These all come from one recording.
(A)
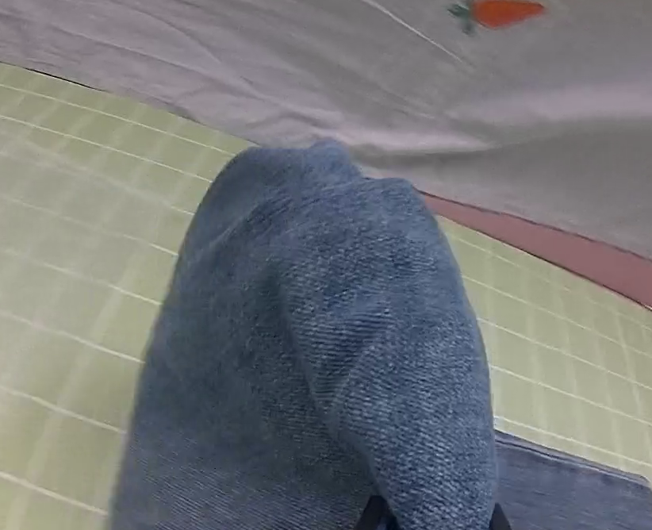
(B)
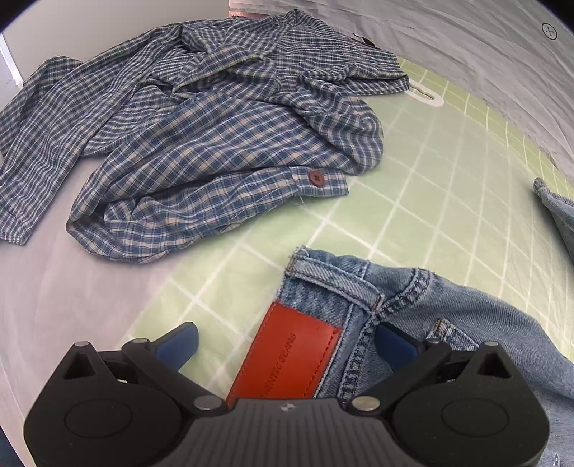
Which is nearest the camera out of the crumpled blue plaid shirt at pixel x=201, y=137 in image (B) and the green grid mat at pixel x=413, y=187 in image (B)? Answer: the crumpled blue plaid shirt
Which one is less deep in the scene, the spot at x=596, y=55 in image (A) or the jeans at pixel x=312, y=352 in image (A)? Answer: the jeans at pixel x=312, y=352 in image (A)
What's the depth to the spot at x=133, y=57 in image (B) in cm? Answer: 24.1 centimetres
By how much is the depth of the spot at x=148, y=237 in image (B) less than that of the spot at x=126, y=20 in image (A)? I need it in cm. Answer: 35.0 centimetres
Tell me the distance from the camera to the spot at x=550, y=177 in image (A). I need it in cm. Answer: 53.9 centimetres
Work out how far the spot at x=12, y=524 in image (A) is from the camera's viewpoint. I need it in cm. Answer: 24.1 centimetres
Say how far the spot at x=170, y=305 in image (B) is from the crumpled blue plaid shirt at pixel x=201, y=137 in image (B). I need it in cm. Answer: 12.0 centimetres
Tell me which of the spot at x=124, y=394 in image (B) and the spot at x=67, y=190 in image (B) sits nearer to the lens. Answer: the spot at x=124, y=394 in image (B)
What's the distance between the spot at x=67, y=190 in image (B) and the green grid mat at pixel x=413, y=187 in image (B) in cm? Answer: 32.1 centimetres
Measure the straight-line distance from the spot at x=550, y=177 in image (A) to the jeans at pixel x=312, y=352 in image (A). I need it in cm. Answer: 46.6 centimetres
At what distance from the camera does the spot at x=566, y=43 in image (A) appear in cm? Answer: 45.0 centimetres
